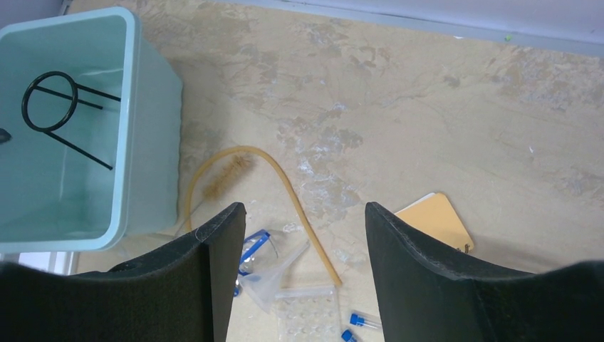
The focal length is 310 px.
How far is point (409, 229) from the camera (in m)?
0.107
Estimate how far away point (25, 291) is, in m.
0.037
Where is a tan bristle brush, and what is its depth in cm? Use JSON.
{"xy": [240, 163], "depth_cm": 46.7}
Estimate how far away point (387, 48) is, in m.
0.455
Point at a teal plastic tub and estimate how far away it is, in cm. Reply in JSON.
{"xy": [76, 203], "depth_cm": 48.3}
